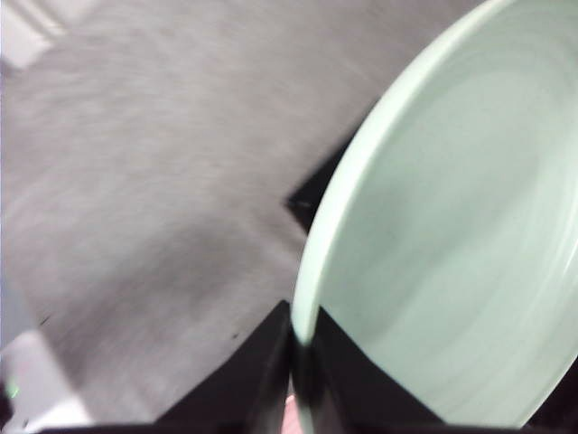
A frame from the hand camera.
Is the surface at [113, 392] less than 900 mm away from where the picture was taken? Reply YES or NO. YES
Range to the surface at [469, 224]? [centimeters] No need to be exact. 17 cm
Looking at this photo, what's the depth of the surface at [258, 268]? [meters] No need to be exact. 0.39 m
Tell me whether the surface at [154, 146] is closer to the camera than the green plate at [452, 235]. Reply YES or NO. NO
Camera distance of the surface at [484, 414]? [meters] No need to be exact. 0.19 m
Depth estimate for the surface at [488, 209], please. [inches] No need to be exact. 7 in
